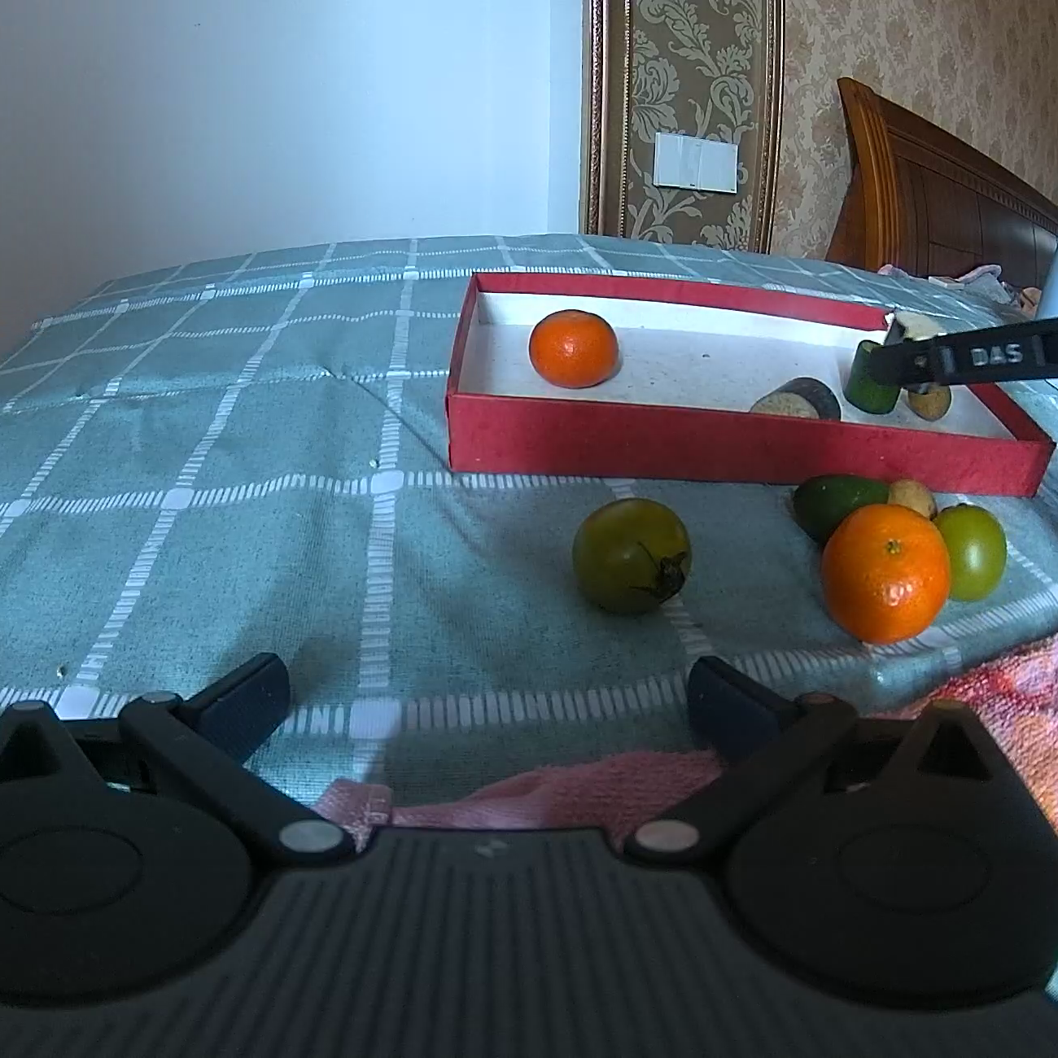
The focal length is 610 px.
Input: What does the green tomato at (630, 548) measure across? Measure in cm. Use a full sentence.
Output: From the image, the width of the green tomato at (630, 548) is estimated at 3 centimeters.
Input: I want to know how far the wooden headboard at (929, 207) is from the green fruit at (974, 534). Measure in cm. Use a full sentence.
Output: The actual distance between the wooden headboard at (929, 207) and the green fruit at (974, 534) is close to 137 centimeters.
Input: Depth estimate for the green fruit at (974, 534), please. Measure in cm. Use a full sentence.
Output: The range from the camera to the green fruit at (974, 534) is 16 centimeters.
